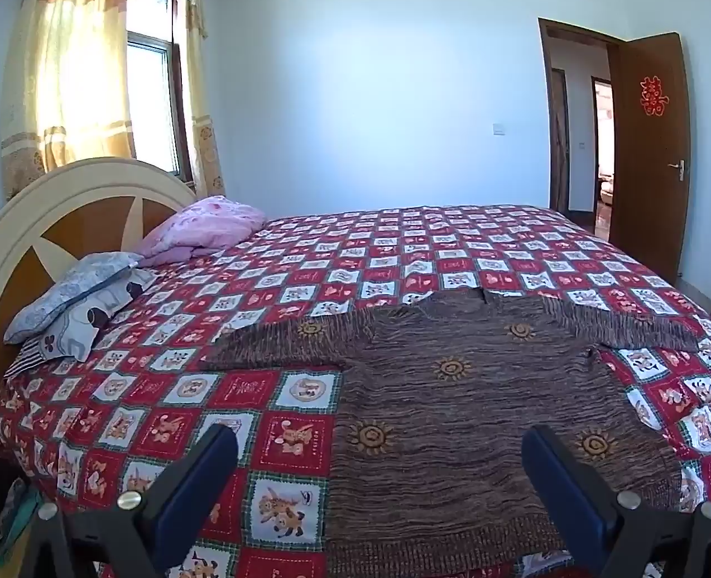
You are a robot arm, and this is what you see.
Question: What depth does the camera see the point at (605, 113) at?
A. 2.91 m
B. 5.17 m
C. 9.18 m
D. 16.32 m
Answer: A. 2.91 m

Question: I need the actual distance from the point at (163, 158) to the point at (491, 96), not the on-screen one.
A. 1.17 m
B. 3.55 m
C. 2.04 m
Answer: C. 2.04 m

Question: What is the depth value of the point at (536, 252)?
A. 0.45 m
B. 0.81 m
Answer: B. 0.81 m

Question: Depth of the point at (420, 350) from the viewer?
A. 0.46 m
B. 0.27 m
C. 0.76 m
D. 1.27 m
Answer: A. 0.46 m

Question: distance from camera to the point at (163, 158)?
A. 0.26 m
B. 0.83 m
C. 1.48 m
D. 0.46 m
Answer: C. 1.48 m

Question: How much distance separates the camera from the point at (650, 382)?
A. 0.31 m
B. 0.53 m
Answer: A. 0.31 m

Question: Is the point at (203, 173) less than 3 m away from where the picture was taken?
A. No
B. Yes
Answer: B. Yes

